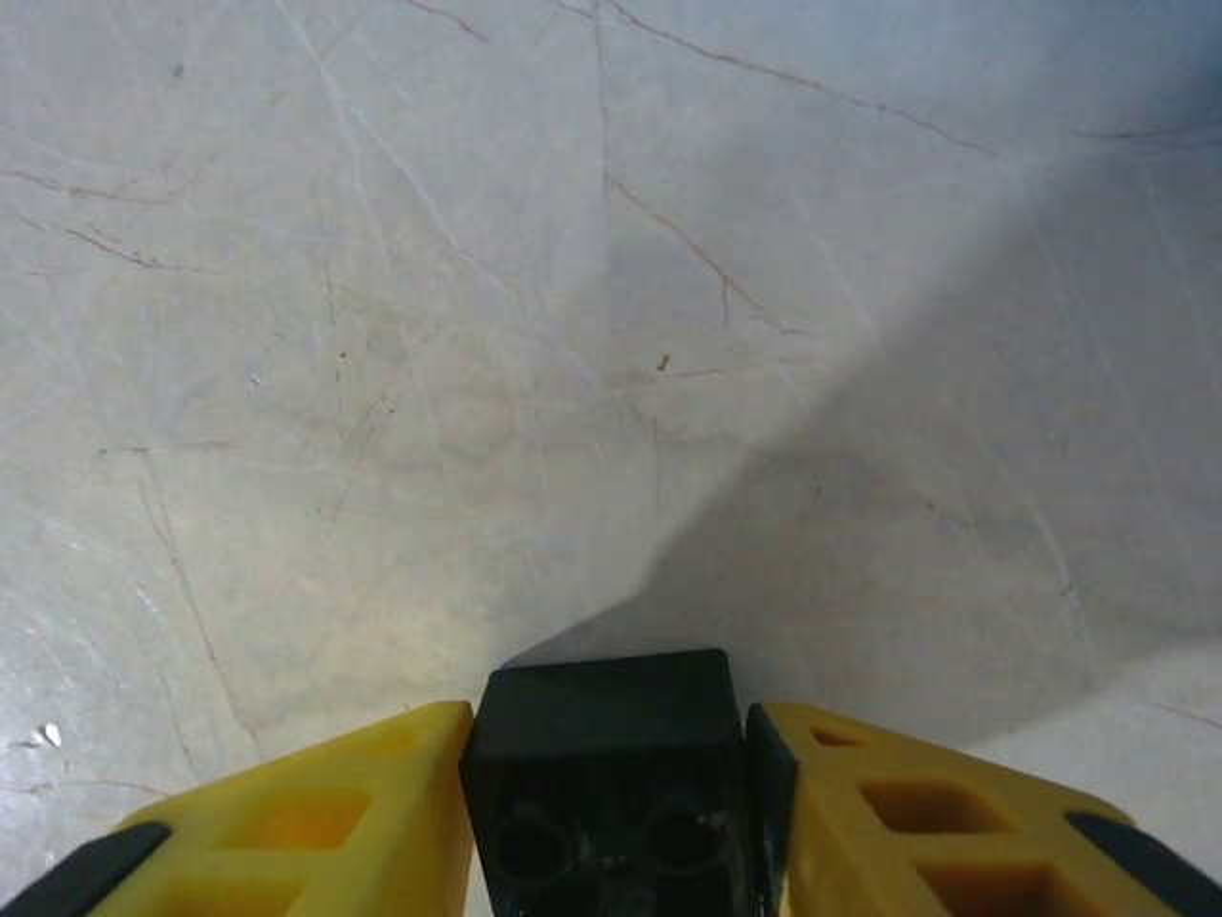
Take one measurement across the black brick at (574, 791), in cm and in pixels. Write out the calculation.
Actual size ≈ 3.1 cm
Endpoints: (465, 798), (744, 782)
Size in the image = sqrt((744 - 465)^2 + (798 - 782)^2) = 279 px
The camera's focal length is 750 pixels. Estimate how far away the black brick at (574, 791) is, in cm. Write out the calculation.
Depth = focal length * actual size / size in the image = 750 * 3.1 / 279 = 8.3 cm
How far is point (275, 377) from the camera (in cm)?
9.1
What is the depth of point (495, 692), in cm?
9.5
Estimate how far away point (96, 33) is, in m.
0.08
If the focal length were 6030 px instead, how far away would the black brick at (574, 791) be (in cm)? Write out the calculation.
Depth = focal length * actual size / size in the image = 6030 * 3.1 / 279 = 67.0 cm
